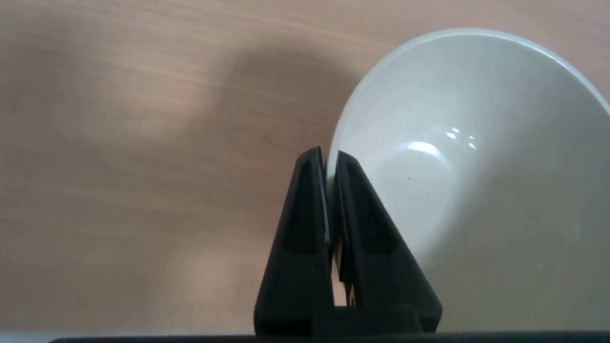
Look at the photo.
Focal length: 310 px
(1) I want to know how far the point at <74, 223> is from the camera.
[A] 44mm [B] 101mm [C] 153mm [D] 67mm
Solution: [C]
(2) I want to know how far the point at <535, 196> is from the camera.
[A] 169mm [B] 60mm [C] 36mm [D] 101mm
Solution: [A]
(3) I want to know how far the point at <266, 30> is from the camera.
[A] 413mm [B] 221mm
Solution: [B]
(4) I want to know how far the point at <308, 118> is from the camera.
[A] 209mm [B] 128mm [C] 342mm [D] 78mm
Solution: [A]
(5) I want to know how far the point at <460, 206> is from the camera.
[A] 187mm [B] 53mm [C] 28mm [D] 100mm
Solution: [A]
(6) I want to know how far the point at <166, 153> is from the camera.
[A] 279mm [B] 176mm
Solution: [B]
